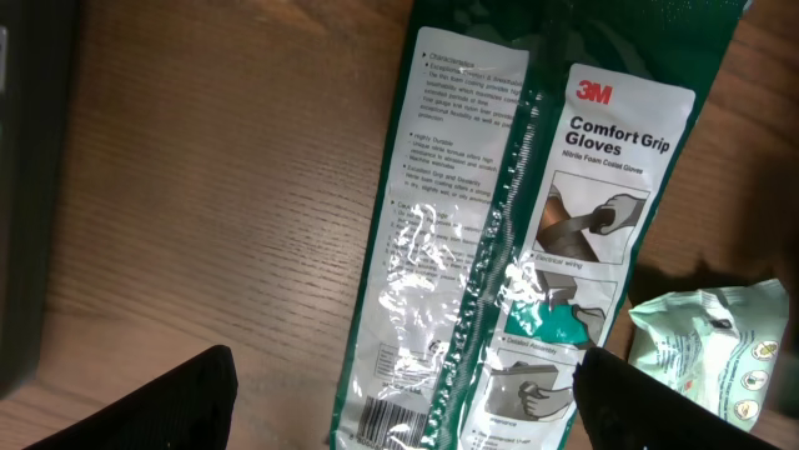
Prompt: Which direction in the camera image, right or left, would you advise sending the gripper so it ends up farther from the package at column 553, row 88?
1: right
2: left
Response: 2

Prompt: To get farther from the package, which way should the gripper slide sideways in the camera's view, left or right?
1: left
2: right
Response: 1

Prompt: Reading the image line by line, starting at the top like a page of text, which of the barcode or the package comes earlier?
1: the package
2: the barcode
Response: 1

